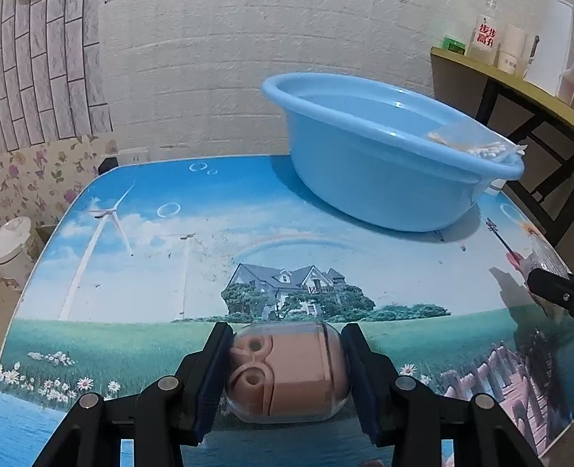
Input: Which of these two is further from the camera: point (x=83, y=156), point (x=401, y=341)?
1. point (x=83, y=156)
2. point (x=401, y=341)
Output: 1
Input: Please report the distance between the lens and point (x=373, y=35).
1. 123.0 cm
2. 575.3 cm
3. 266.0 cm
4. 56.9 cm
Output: 4
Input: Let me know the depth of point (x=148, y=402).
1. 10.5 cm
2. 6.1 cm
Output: 2
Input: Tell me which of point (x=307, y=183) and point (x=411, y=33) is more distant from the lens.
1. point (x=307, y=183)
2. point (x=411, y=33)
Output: 2
